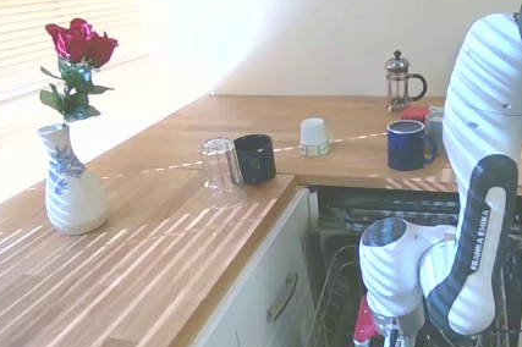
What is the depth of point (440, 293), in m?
0.609
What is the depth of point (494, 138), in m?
0.565
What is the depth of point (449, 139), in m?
0.591
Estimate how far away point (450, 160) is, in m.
0.589
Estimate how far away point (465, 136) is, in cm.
57.5
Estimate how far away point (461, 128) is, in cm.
57.6
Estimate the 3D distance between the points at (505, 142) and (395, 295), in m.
0.287
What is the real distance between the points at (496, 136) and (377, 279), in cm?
27.9
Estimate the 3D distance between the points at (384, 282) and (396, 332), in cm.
9.8
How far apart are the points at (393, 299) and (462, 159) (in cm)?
26.3
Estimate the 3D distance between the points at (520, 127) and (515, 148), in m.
0.026
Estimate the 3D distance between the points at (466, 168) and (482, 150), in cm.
2.7
